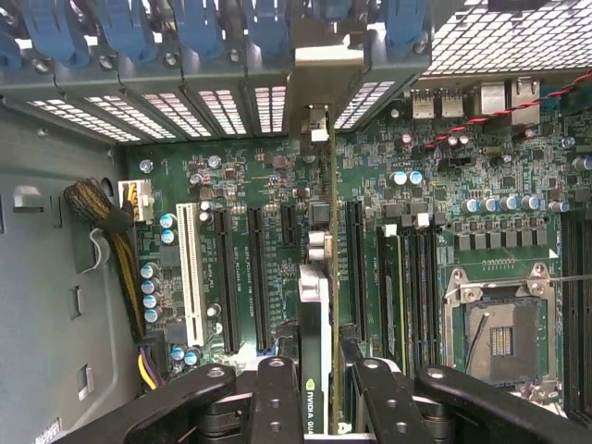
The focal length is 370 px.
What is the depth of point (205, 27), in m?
0.102
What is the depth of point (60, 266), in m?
0.158
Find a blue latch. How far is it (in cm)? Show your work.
Location: (198, 29)
Edges: (177, 33), (218, 25)
Apparent size = √((218 − 177)² + (33 − 25)²) = 42 px
True size ≈ 1.2 cm
Depth = focal length × true size ÷ apparent size = 370 × 1.2 ÷ 42 = 10.6 cm
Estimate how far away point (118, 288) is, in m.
0.212
